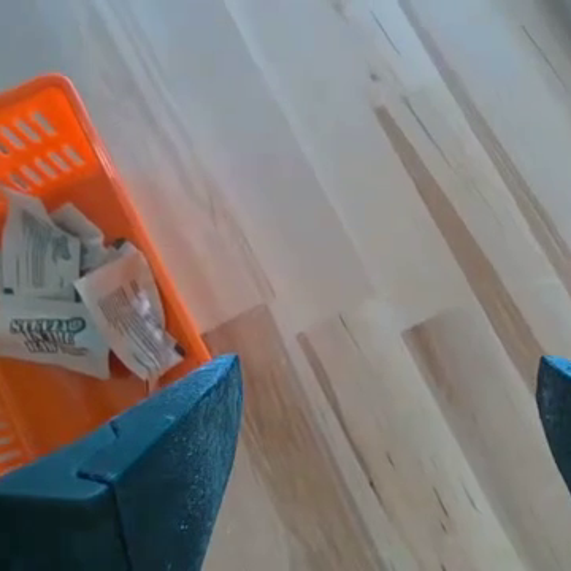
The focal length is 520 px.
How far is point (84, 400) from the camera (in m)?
0.240
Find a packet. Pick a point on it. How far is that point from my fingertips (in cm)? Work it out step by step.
Where the fingertips would meet: pixel (396, 375), depth ≈ 10.9 cm
Packet: pixel (42, 332), depth ≈ 23.5 cm
Forward = object depth - fingertip depth = 23.5 - 10.9 = 12.6 cm
Right of the fingertips ≈ -15.0 cm
Down from the fingertips ≈ 0.2 cm
Distance = sqrt(forward^2 + right^2 + down^2) = sqrt(12.6^2 + (-15.0)^2 + 0.2^2) = 19.6 cm
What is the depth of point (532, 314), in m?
0.262
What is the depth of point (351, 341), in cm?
25.5
